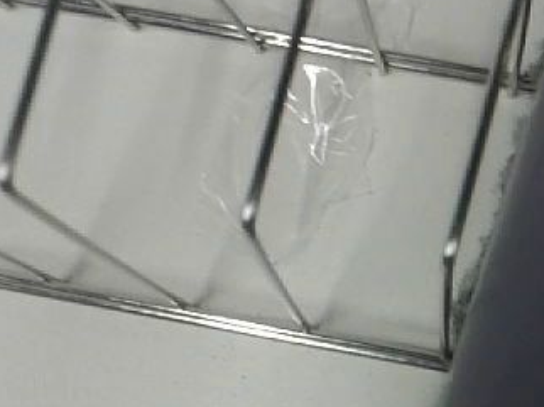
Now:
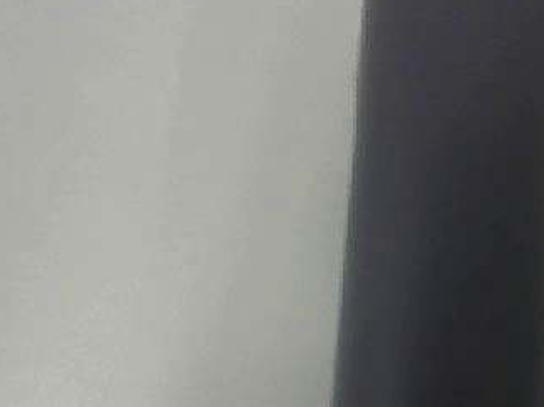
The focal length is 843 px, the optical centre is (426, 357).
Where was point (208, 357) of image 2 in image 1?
out of view
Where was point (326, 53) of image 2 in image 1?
out of view
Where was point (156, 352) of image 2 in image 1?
out of view
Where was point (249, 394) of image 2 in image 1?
out of view
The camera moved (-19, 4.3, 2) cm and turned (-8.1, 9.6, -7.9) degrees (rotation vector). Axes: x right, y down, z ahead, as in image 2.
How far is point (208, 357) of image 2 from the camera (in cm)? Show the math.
Same point in image 1: out of view, so can't triangulate
Estimated depth ≈ 19.9 cm
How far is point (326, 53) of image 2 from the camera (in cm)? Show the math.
Same point in image 1: out of view, so can't triangulate
Estimated depth ≈ 19.7 cm
